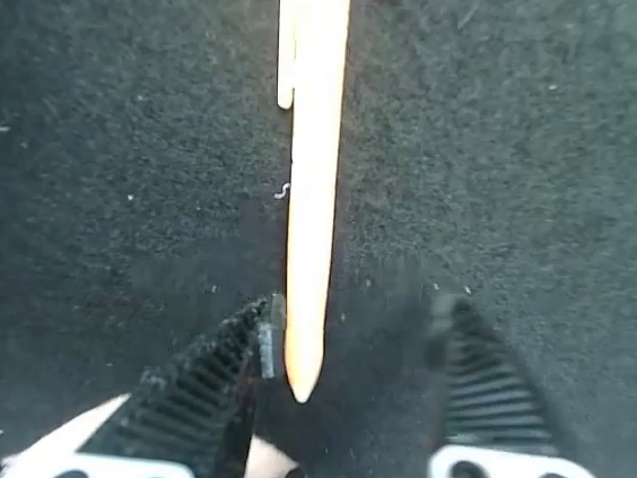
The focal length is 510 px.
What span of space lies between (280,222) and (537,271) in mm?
75

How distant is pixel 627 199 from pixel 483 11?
0.064 metres

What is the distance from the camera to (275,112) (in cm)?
12.9

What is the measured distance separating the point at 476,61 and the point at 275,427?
0.131 meters

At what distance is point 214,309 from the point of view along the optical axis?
6.12 inches

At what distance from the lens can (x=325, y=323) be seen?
0.518ft

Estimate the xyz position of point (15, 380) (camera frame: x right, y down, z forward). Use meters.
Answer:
(-0.101, 0.047, 0.170)

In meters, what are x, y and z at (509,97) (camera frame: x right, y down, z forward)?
(0.047, -0.035, 0.127)

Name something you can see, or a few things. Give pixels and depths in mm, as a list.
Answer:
- yellow pen (313, 172): 127 mm

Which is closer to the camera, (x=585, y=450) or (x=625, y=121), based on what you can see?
(x=625, y=121)

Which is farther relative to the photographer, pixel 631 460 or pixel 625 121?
pixel 631 460

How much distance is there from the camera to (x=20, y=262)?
14.9 centimetres

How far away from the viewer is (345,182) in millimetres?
137

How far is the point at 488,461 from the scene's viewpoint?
3.06 inches

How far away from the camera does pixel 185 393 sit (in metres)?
0.098

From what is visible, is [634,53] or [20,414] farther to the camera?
[20,414]

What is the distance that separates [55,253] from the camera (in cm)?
14.8

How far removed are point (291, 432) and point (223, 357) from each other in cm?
7.9
